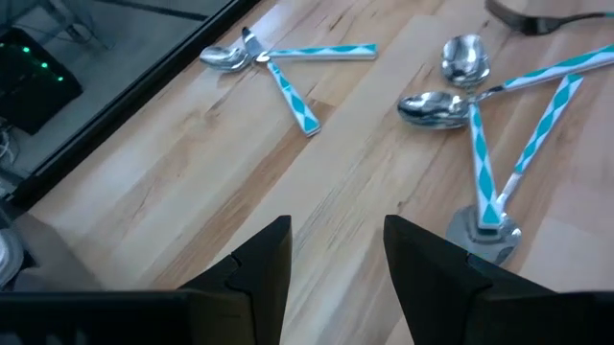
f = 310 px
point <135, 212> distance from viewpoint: 11.1 inches
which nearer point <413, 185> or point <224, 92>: point <413, 185>
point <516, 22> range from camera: 11.2 inches
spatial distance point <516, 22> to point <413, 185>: 7.8 inches
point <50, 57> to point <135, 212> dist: 96.3 inches
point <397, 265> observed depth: 3.7 inches
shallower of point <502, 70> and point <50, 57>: point <502, 70>
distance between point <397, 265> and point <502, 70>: 9.6 inches
